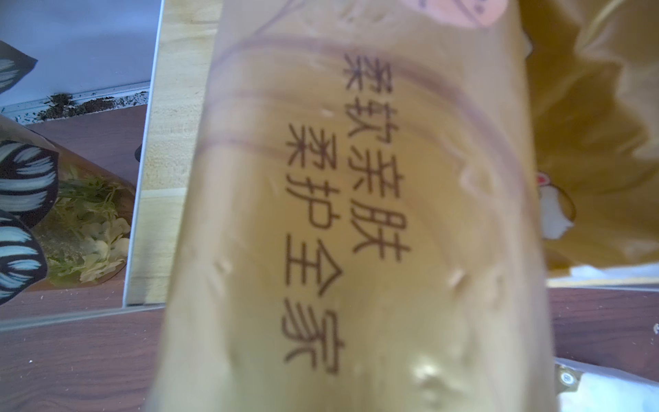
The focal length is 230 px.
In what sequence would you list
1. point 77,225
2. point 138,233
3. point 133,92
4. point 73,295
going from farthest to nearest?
1. point 133,92
2. point 73,295
3. point 77,225
4. point 138,233

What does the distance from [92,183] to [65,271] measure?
0.089 m

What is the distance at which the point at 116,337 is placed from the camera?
0.271 meters

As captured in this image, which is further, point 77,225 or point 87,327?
point 87,327

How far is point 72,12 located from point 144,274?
353mm

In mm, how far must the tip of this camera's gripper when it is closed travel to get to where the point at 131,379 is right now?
303

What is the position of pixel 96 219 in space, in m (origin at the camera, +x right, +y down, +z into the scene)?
(-0.254, -0.003, 0.251)

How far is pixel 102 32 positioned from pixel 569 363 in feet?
2.073

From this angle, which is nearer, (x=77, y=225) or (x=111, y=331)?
(x=77, y=225)

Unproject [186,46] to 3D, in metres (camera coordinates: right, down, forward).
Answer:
(-0.093, -0.107, 0.150)

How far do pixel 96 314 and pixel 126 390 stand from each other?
0.301ft

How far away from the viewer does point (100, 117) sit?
33.4 centimetres

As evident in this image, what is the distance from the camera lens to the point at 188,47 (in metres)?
0.150

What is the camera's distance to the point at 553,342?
248 millimetres

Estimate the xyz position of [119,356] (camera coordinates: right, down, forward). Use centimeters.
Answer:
(-24.5, 14.4, 26.7)

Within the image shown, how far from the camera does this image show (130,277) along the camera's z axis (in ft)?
0.397

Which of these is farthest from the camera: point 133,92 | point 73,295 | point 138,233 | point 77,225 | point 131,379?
point 133,92

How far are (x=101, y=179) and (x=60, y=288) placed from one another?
0.122 meters

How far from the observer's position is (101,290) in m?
0.285

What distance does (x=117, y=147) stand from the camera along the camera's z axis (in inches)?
12.73

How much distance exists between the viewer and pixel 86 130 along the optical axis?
331 mm

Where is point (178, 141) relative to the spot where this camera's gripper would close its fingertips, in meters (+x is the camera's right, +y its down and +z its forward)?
(-0.089, -0.095, 0.041)

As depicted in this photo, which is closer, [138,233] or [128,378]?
[138,233]

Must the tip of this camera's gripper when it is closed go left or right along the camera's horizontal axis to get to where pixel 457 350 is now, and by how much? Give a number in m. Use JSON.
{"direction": "right", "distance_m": 0.028}

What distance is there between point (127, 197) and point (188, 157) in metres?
0.235

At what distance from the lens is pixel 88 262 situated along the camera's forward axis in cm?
25.5

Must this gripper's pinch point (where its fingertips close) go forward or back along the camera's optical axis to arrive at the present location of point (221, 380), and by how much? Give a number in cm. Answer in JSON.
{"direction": "back", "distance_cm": 5.1}
